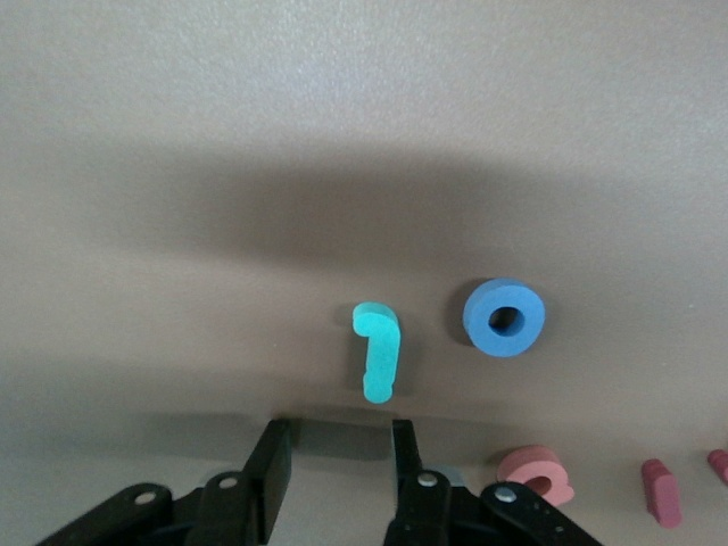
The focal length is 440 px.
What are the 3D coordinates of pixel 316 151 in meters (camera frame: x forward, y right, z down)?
(0.125, -0.014, -0.036)

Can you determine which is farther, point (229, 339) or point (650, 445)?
point (650, 445)

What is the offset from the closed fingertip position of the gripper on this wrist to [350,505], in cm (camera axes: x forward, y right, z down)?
(0.5, 0.4, 2.6)

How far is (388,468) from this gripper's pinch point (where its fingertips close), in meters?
0.020

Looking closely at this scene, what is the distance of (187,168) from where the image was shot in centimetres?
12.5

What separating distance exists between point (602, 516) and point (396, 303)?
0.130 meters

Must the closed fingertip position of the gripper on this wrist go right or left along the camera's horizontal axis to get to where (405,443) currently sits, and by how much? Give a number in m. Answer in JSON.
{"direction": "right", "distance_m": 0.022}

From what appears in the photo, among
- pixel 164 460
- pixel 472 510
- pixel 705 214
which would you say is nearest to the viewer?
pixel 472 510

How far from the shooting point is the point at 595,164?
13.0 cm

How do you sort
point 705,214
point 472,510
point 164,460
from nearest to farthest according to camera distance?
1. point 472,510
2. point 705,214
3. point 164,460

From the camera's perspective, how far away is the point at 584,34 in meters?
0.119

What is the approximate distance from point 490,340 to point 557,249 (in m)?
0.036

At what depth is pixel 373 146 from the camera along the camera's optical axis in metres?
0.126

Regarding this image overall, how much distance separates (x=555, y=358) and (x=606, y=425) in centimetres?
3.8

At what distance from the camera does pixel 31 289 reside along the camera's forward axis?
134mm

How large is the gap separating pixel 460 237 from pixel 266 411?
0.290 feet

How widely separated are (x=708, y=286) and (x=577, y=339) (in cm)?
4.6

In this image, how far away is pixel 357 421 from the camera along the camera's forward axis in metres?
0.157

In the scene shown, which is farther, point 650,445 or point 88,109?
point 650,445

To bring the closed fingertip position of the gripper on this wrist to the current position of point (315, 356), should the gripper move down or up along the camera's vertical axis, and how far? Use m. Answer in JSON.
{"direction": "up", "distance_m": 0.036}

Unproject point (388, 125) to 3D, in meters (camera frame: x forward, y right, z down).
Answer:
(0.124, 0.006, -0.043)

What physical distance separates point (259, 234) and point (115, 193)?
0.139 ft

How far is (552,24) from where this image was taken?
0.385ft

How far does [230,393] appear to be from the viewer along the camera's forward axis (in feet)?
0.492

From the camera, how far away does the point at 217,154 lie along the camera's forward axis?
0.124 metres

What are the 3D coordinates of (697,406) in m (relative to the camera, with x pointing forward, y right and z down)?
(0.163, 0.123, 0.048)
